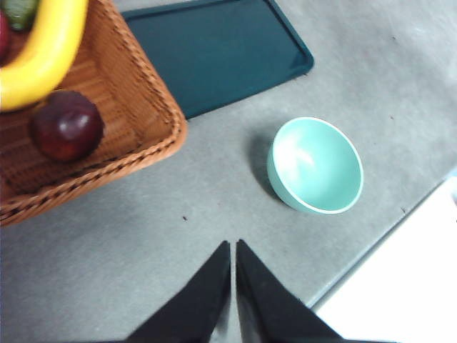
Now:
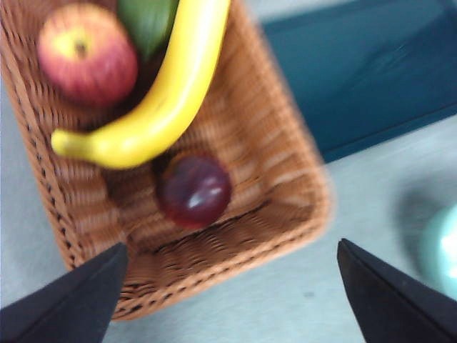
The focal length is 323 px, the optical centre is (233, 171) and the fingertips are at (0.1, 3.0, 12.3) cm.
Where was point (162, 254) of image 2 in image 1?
[41, 188]
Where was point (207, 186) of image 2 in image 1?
[76, 111]
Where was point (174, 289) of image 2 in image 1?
[50, 194]
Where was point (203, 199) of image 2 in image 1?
[73, 122]
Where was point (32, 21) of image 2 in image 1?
out of view
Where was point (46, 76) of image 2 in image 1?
out of view
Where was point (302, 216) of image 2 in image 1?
[165, 136]
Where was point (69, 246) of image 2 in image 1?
out of view
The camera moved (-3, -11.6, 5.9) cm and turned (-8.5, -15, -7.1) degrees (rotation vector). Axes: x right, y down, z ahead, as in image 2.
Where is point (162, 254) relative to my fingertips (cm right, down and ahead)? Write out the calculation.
Match in image 1: (41, 188)
Lens distortion: small
Without the rotation = (41, 188) rotated by (8.5, 15, 7.1) degrees = (143, 124)
Parallax in y = 124 − 254 = -130 px
Pixels from centre = 124 − 171 = -47 px
Depth = (focal length × move down − pixels from centre × move ahead) ÷ parallax = (323 × (-11.6) − (-47) × 5.9) ÷ (-130) = (-3746.8 − (-277.3)) ÷ (-130) = -3469.5 ÷ (-130) = 26.7 cm
Right of the camera = (x − centre x) × depth ÷ focal length = (162 − 233) × 26.7 ÷ 323 = -5.9 cm
Down from the camera = (y − centre y) × depth ÷ focal length = (254 − 171) × 26.7 ÷ 323 = 6.9 cm
Offset = (right, down, depth) − fingertips = (-5.9, 6.9, 26.7) − (0.1, 3.0, 12.3) = (-6.0, 3.9, 14.4) cm
If I closed now, would that point be between the fingertips? no
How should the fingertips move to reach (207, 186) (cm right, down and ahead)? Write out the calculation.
Match in image 1: (76, 111)
Lens distortion: small
Without the rotation = (76, 111) rotated by (8.5, 15, 7.1) degrees = (177, 53)
Parallax in y = 53 − 186 = -133 px
Pixels from centre = 53 − 171 = -118 px
Depth = (focal length × move down − pixels from centre × move ahead) ÷ parallax = (323 × (-11.6) − (-118) × 5.9) ÷ (-133) = (-3746.8 − (-696.2)) ÷ (-133) = -3050.6 ÷ (-133) = 22.9 cm
Right of the camera = (x − centre x) × depth ÷ focal length = (207 − 233) × 22.9 ÷ 323 = -1.8 cm
Down from the camera = (y − centre y) × depth ÷ focal length = (186 − 171) × 22.9 ÷ 323 = 1.1 cm
Offset = (right, down, depth) − fingertips = (-1.8, 1.1, 22.9) − (0.1, 3.0, 12.3) = (-1.9, -1.9, 10.6) cm
If I closed now, would that point be between the fingertips? no
